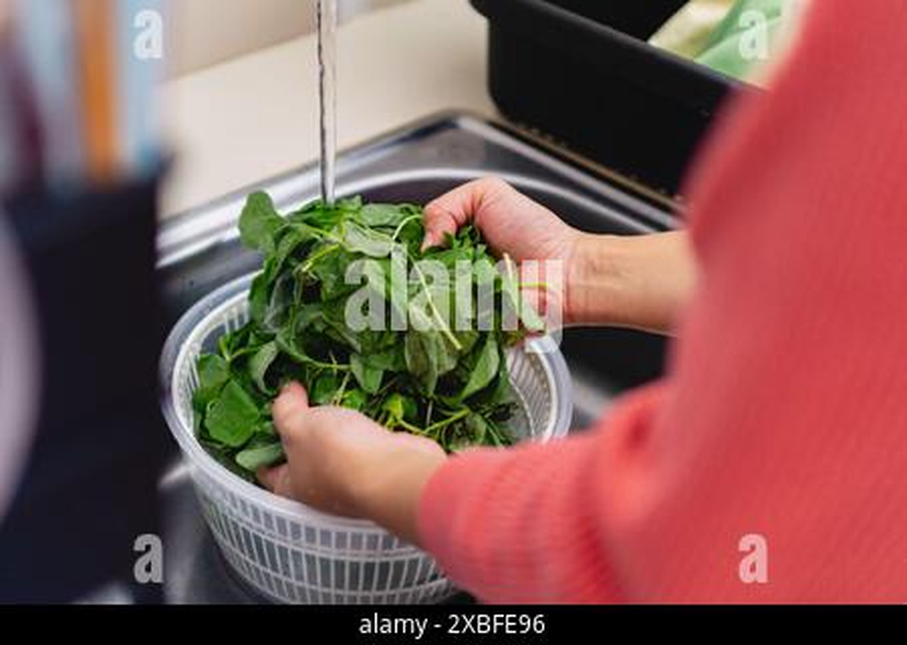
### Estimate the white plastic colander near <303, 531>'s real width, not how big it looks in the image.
I'd say 23.0 cm.

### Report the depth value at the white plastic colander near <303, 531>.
I'd estimate 104.1 cm.

